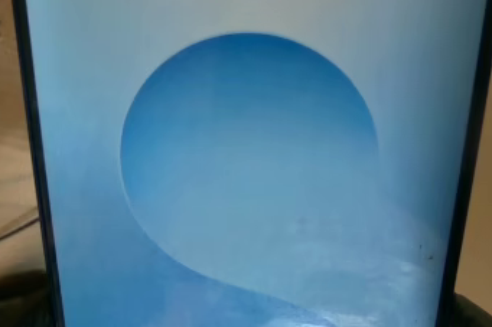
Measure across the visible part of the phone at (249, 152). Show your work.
Physical size ≈ 7.5 cm
Edge pixels: (33, 152), (475, 152)
Size in the image = 475 − 33 = 442 px
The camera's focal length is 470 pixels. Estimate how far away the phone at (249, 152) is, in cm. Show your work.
Distance from the camera = focal length × physical size ÷ size in the image = 470 × 7.5 ÷ 442 = 8.0 cm
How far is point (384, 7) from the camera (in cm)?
7.3
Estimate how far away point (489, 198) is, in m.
0.881
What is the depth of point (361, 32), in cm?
7.4
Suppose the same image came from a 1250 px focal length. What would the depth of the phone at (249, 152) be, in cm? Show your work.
Distance from the camera = focal length × physical size ÷ size in the image = 1250 × 7.5 ÷ 442 = 21.2 cm
